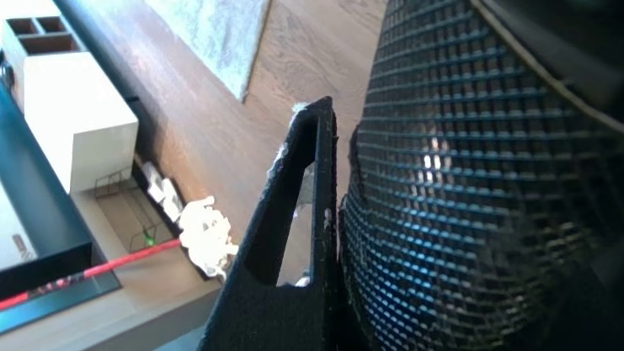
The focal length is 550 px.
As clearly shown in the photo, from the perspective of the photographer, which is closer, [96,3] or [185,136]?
[185,136]

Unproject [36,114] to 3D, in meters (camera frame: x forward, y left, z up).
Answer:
(2.921, 1.450, 0.329)

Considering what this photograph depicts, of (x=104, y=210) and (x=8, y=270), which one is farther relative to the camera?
(x=104, y=210)

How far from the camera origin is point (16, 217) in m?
2.585

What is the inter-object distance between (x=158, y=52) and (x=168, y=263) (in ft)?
3.263

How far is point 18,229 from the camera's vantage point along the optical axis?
2543 mm

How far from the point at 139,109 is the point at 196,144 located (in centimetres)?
57.3

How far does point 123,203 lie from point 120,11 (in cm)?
98.1

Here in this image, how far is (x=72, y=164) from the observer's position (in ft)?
8.742

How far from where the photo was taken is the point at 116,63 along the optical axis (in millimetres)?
2968

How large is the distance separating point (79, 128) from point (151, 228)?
1.936 feet

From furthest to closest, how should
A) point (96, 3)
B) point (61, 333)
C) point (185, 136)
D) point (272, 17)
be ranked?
point (96, 3), point (185, 136), point (61, 333), point (272, 17)

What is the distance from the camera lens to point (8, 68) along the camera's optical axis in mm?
3150

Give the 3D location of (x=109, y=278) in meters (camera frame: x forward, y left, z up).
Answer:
(2.489, 0.897, -0.451)

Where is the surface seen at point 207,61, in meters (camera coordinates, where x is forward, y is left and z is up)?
(2.270, 0.434, 0.481)

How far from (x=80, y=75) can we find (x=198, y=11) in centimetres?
99.5

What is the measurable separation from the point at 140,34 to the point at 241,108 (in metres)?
0.854

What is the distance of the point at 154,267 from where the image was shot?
2.586 m

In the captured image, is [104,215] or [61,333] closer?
[61,333]

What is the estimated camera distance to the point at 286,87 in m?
1.925

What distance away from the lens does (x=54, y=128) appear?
106.81 inches

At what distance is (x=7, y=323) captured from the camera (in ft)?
7.371

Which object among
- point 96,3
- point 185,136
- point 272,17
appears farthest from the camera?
point 96,3
